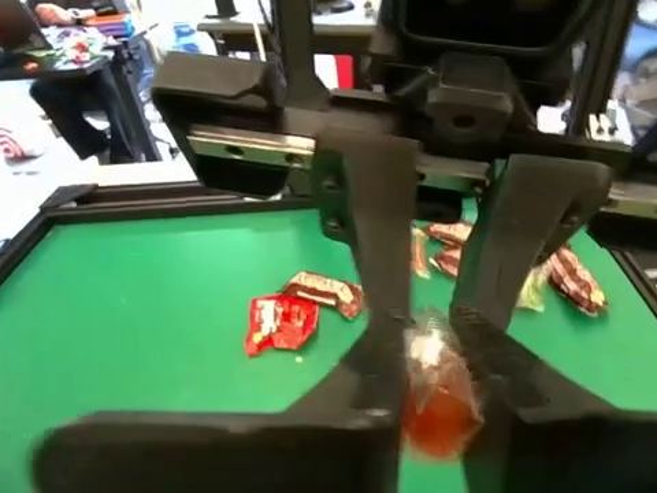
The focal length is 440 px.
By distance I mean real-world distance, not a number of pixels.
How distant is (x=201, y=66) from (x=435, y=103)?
0.07 m

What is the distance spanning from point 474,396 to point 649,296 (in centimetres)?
45.9

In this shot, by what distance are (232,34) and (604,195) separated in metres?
0.96

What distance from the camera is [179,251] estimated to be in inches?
22.17

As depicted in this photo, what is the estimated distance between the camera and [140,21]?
1.98 metres

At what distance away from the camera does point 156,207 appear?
2.057 feet

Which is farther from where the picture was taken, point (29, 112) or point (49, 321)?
point (29, 112)

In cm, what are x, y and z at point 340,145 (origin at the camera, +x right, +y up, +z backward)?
(0.4, 2.9, -12.9)

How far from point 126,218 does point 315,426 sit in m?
0.66

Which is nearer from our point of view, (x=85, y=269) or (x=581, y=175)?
(x=581, y=175)

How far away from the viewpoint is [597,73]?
47.9 centimetres

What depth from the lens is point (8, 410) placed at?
0.41 metres

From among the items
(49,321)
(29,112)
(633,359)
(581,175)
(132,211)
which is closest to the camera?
(581,175)

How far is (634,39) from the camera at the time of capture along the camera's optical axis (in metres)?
1.98

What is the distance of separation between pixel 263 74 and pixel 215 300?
1.260 feet

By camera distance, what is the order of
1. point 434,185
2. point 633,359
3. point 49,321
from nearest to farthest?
1. point 434,185
2. point 633,359
3. point 49,321

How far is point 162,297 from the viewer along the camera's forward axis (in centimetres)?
50.1

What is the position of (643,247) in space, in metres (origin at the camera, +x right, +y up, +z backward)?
(0.118, 0.000, -0.155)

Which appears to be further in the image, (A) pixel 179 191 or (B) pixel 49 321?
(A) pixel 179 191

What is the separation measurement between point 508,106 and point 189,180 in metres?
0.61

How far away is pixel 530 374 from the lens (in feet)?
0.22

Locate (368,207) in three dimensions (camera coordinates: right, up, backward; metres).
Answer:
(0.012, 0.011, -0.129)

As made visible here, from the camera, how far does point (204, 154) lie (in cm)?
15.8
